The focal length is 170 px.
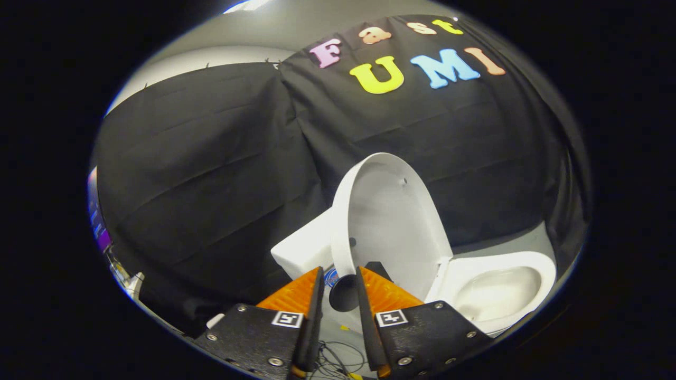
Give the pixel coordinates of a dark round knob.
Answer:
[343, 293]

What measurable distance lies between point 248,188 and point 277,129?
47.4cm

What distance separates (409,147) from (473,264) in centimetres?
80.3

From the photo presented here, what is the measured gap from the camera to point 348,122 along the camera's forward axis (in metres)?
1.016

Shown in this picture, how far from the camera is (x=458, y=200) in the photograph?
889mm

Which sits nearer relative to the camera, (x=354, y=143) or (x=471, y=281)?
(x=471, y=281)

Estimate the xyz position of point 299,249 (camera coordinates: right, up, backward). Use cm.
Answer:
(-6.6, -9.0, -23.9)

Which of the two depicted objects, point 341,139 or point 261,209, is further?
point 341,139

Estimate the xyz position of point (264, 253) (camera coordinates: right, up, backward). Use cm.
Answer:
(-47.0, -38.5, -90.6)

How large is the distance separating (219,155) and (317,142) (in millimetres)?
626

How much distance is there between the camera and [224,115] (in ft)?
2.453

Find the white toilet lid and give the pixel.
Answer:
(388, 222)

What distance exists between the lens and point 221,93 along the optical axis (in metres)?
0.701

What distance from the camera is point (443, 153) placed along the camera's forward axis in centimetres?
84.7

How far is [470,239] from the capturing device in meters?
0.930

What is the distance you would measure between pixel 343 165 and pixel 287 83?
891mm

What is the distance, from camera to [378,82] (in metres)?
0.871

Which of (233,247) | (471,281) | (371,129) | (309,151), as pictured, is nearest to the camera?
(471,281)

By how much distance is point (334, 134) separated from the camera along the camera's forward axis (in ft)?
3.463

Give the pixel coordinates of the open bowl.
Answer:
[499, 293]

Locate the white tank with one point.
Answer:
(306, 248)
